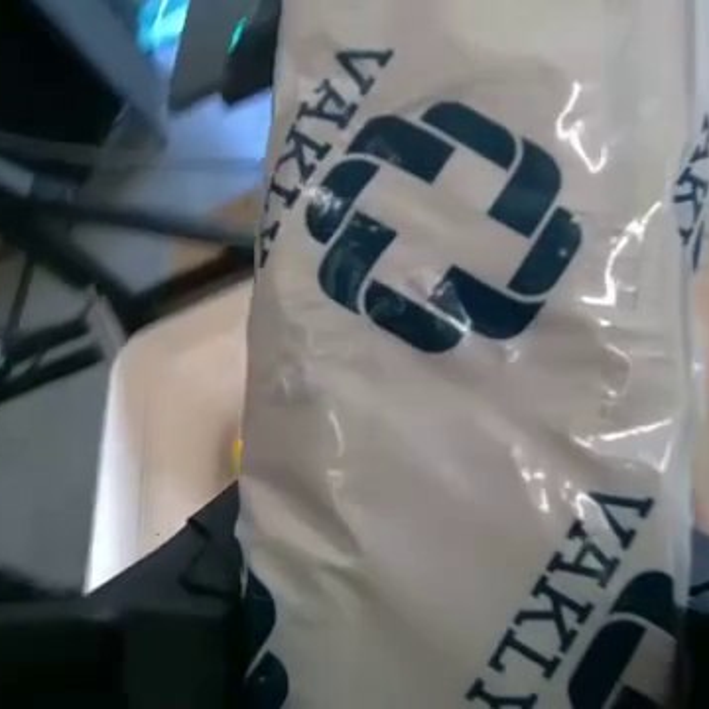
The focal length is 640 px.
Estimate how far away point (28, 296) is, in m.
2.58
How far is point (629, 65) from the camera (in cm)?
6.9
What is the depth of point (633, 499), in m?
0.06
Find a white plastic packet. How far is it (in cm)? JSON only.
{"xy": [509, 138], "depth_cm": 6.8}
